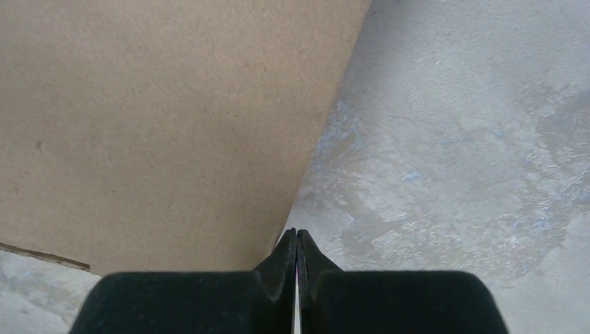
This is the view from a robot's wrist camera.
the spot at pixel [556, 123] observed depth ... 16.6 cm
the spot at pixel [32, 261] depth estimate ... 17.1 cm
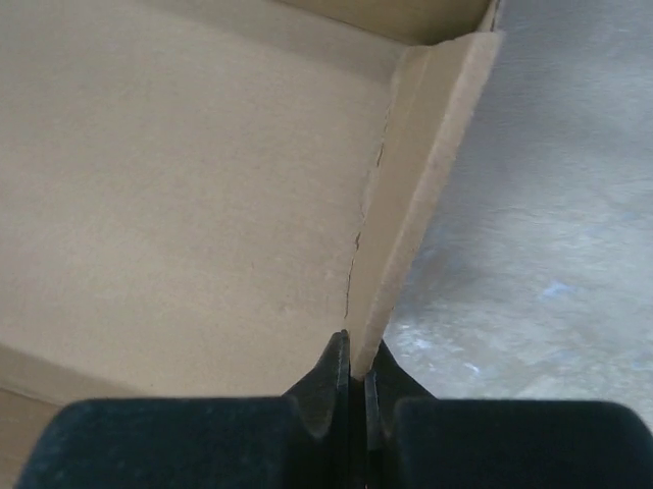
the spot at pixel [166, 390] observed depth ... 18.4 cm
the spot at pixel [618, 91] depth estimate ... 13.3 cm
